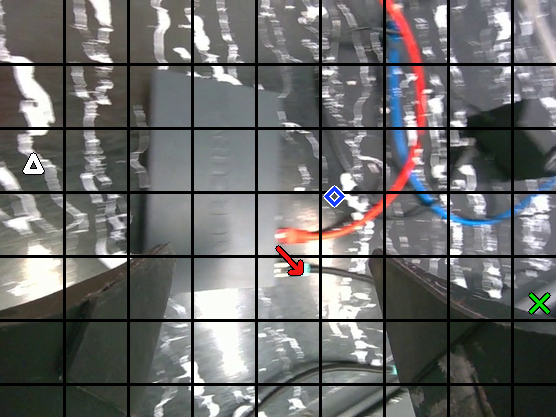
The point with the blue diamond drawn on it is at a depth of 32.9 centimeters.
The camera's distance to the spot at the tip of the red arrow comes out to 29.5 centimeters.
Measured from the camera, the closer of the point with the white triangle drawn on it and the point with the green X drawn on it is the point with the white triangle drawn on it.
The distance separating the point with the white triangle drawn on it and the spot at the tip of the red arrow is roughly 21.4 centimeters.
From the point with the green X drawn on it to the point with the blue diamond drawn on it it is 37.2 centimeters.
